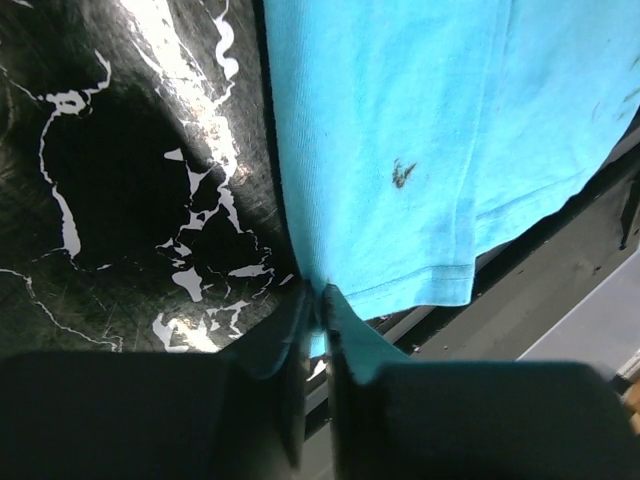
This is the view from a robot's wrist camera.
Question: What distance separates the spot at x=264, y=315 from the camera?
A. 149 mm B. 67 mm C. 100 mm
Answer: A. 149 mm

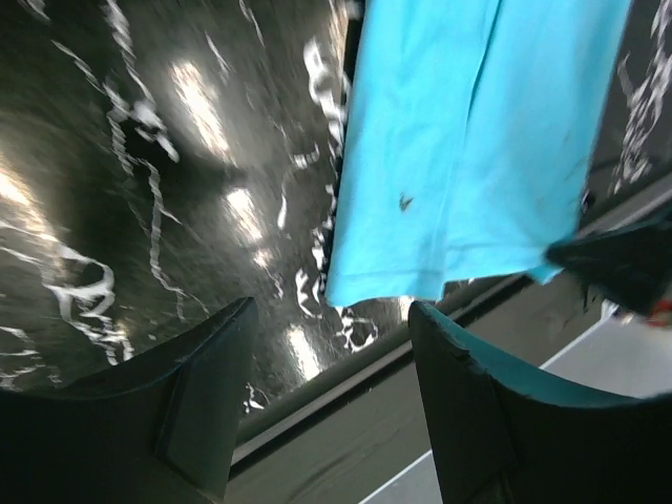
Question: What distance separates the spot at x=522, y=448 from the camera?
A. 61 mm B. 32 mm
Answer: A. 61 mm

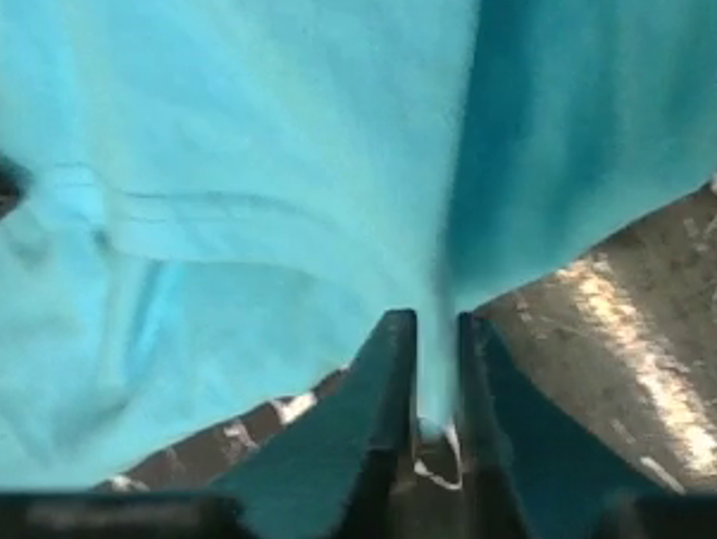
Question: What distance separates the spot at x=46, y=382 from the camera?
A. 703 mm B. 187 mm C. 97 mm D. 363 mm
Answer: D. 363 mm

